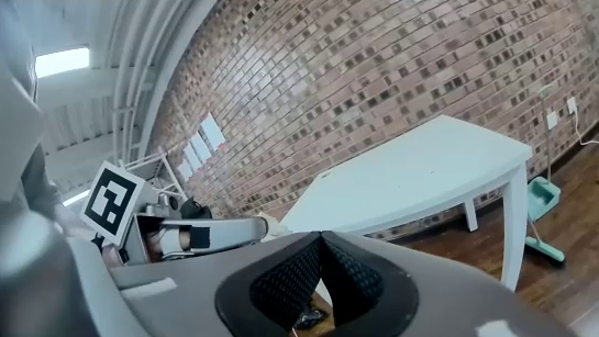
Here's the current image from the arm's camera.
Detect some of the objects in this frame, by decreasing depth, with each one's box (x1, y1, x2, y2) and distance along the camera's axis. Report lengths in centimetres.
- white paper sheet: [177, 160, 192, 181]; 169.9 cm
- white paper sheet: [200, 113, 225, 150]; 131.1 cm

